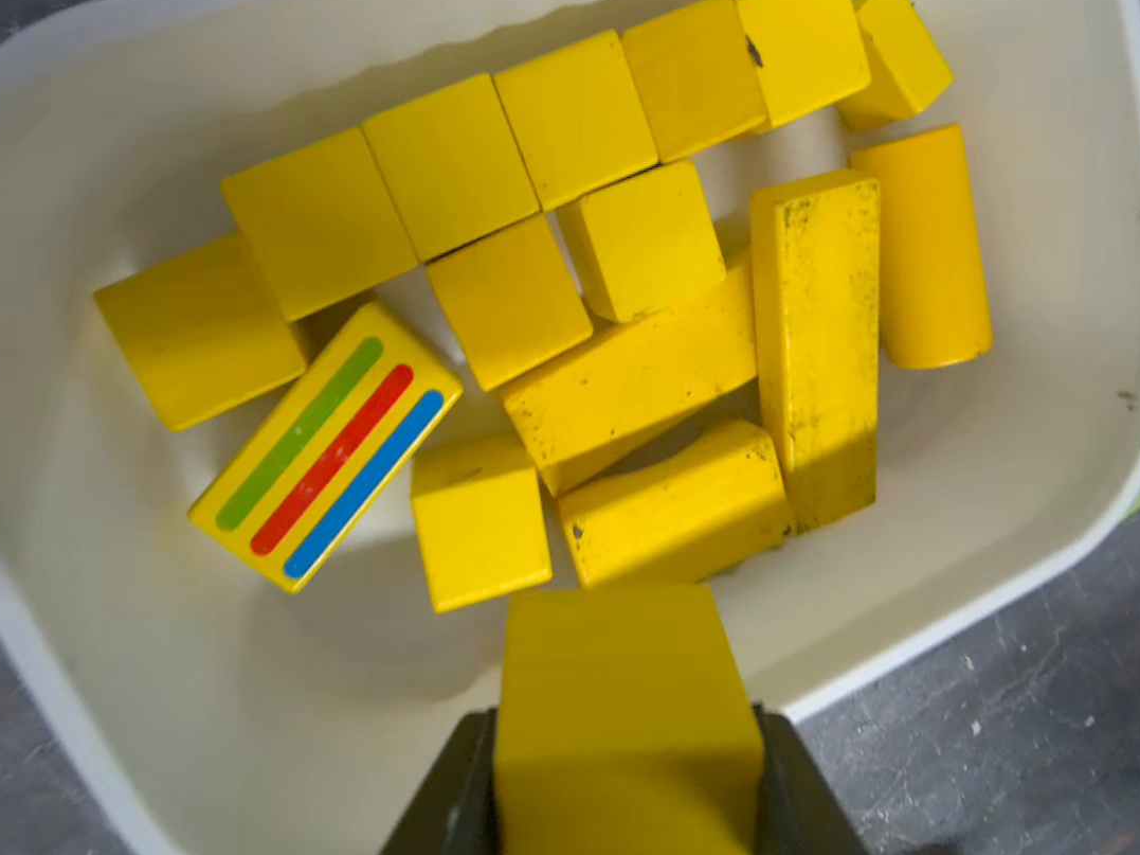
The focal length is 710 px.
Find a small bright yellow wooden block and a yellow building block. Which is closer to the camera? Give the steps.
Small bright yellow wooden block: pixel (444, 146), depth ≈ 15.4 cm
Yellow building block: pixel (627, 725), depth ≈ 8.3 cm
Compare the depths: 8.3 < 15.4
Closer to the camera: yellow building block
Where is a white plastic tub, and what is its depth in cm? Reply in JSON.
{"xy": [253, 715], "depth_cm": 15.8}
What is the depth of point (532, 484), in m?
0.168
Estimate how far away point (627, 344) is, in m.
0.183
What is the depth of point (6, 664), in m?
0.172
